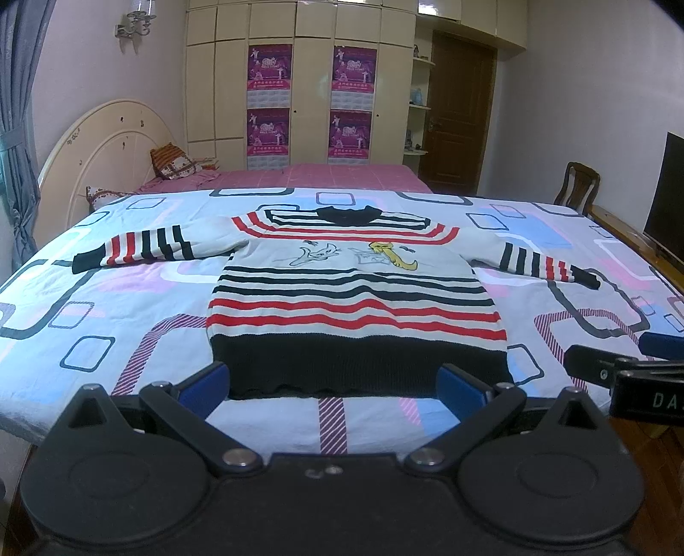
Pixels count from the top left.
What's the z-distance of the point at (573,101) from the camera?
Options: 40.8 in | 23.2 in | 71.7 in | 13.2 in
71.7 in
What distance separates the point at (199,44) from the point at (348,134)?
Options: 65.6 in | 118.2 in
65.6 in
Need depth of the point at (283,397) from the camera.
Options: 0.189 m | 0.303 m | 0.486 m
0.303 m
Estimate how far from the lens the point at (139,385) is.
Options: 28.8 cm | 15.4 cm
28.8 cm
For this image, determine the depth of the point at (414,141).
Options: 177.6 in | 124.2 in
124.2 in
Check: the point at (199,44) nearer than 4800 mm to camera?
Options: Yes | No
Yes
